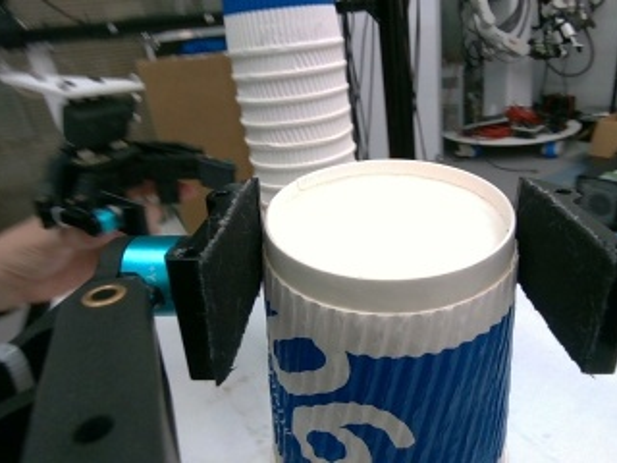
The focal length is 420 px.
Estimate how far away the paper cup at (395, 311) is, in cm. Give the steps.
Actual size ≈ 5.3 cm
Opposite edges: (268, 311), (511, 311)
Size in the image = 511 - 268 = 243 px
Distance from the camera = focal length · actual size / size in the image = 420 · 5.3 / 243 = 9.2 cm
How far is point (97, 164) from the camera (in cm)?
30.2
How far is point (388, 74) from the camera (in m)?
1.437
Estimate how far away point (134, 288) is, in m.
0.071
